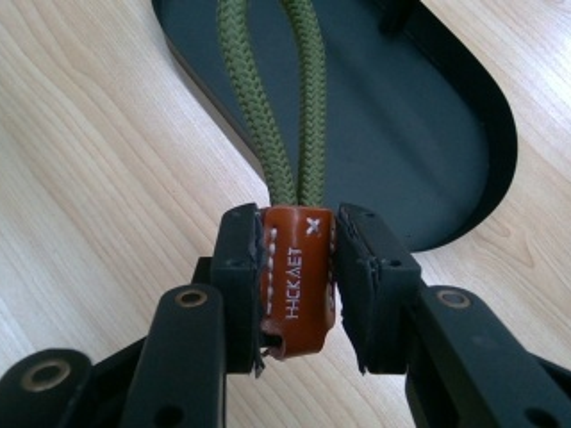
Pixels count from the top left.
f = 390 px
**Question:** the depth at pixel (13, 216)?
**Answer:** around 257 mm

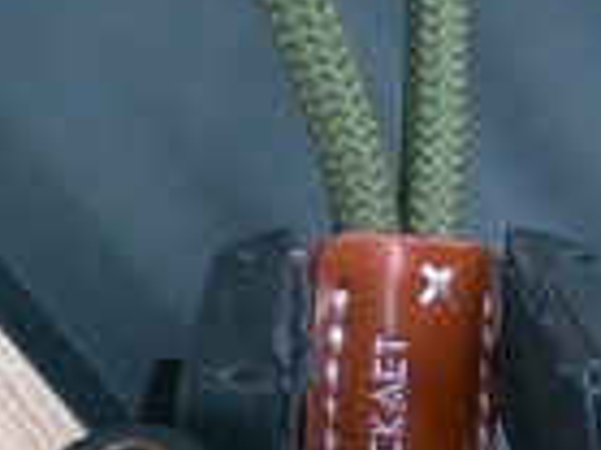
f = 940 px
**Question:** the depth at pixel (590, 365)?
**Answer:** around 77 mm

